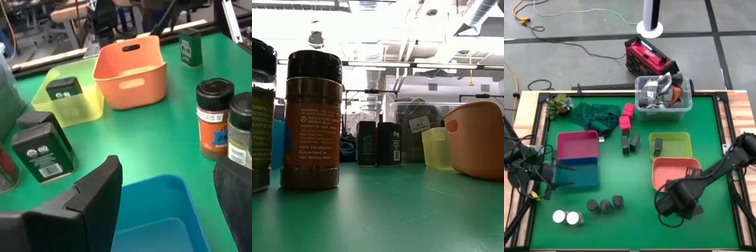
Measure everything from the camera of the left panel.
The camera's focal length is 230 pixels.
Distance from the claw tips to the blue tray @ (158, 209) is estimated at 6.3 inches.
